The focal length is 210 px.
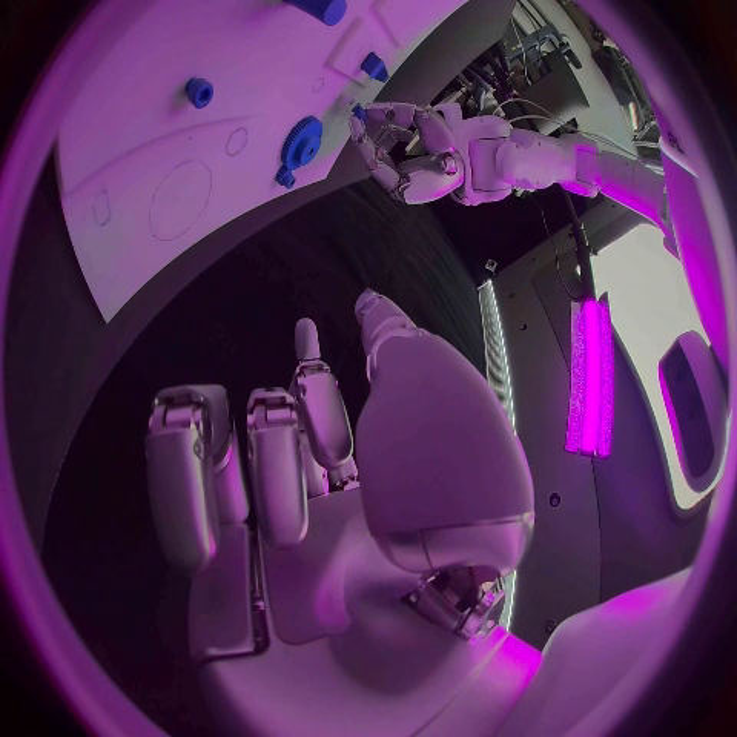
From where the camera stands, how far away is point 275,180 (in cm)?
22.3

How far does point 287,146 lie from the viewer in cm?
18.3
